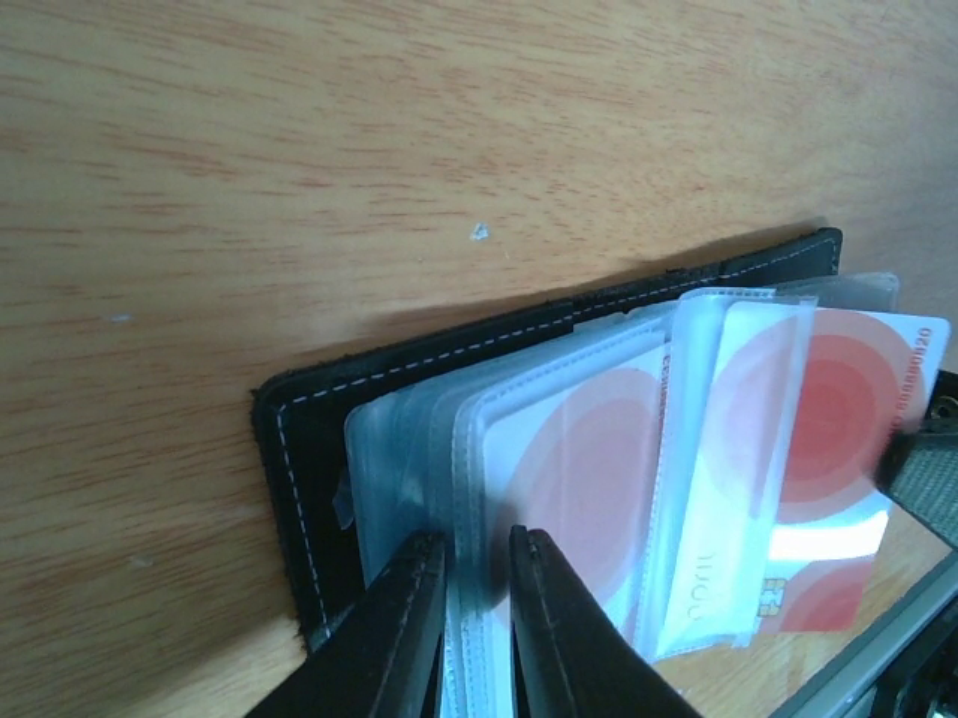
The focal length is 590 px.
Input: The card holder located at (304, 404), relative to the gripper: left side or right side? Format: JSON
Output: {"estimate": "left"}
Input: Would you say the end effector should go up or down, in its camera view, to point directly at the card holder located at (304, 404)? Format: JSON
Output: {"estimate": "up"}
